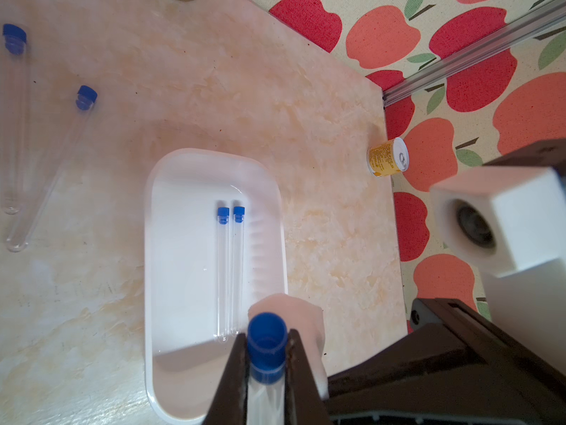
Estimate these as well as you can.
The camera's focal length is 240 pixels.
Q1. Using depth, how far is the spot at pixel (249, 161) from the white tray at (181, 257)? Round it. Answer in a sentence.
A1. Measured point to point, the spot at pixel (249, 161) and the white tray at (181, 257) are 14 cm apart.

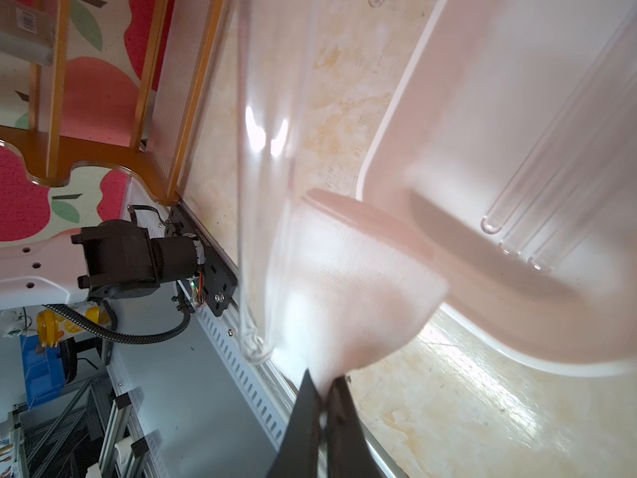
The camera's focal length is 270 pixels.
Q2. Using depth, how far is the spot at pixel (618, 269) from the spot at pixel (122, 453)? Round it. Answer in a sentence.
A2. Measured point to point, the spot at pixel (618, 269) and the spot at pixel (122, 453) are 92 cm apart.

